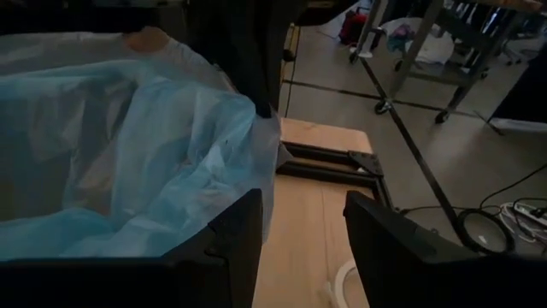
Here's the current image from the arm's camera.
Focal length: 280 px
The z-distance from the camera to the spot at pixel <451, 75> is 225.7 cm.
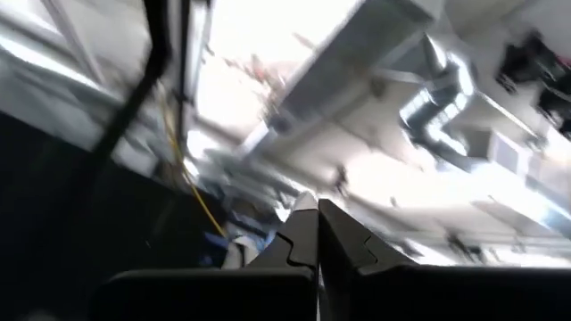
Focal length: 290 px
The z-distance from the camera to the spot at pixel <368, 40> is 180.2 cm.
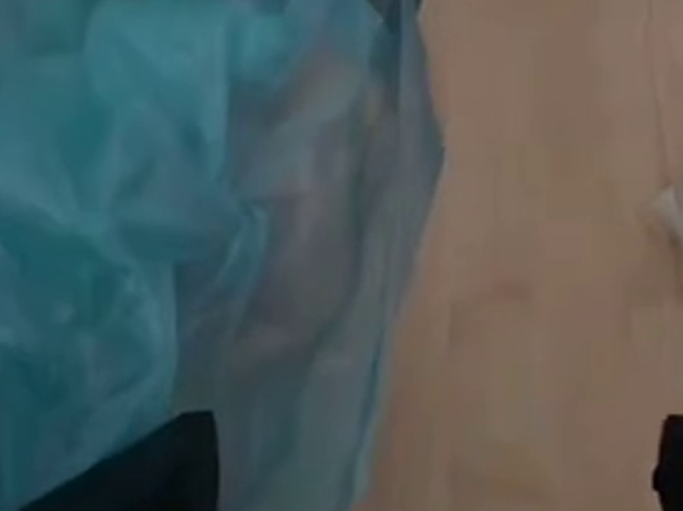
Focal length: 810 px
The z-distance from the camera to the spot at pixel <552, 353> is 36.8 cm.
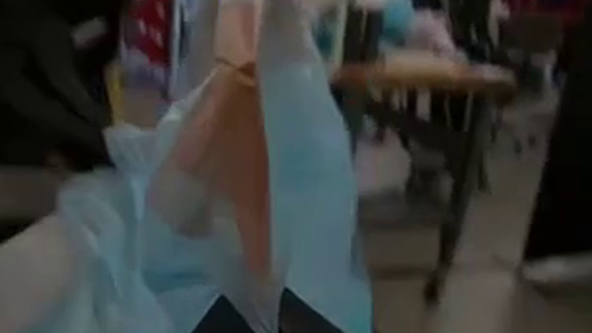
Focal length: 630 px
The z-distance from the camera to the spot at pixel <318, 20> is 275.0 cm.
